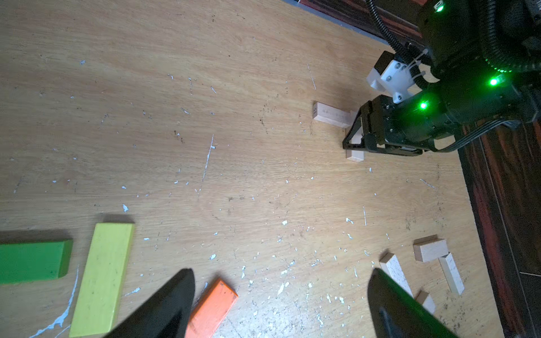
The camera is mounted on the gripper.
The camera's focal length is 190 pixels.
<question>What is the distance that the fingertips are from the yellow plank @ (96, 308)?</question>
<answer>Estimated at 0.191 meters.</answer>
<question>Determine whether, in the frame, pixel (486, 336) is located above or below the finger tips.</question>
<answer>In the frame, pixel (486, 336) is below the finger tips.</answer>
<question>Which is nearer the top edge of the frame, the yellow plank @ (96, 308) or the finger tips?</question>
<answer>The finger tips are closer to the top edge than the yellow plank @ (96, 308).</answer>
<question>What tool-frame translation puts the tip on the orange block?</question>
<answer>Roughly 0.068 meters to the left, 0.131 meters down and 0.061 meters forward.</answer>
